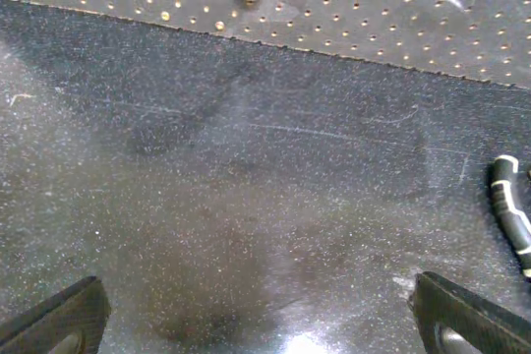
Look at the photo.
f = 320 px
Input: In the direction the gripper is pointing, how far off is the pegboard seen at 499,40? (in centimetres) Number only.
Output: 24.9
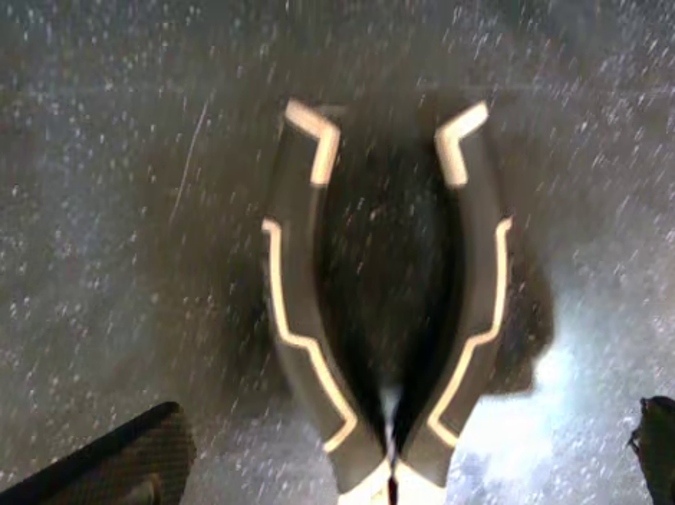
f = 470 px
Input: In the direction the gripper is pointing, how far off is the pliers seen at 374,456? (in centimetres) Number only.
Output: 0.7
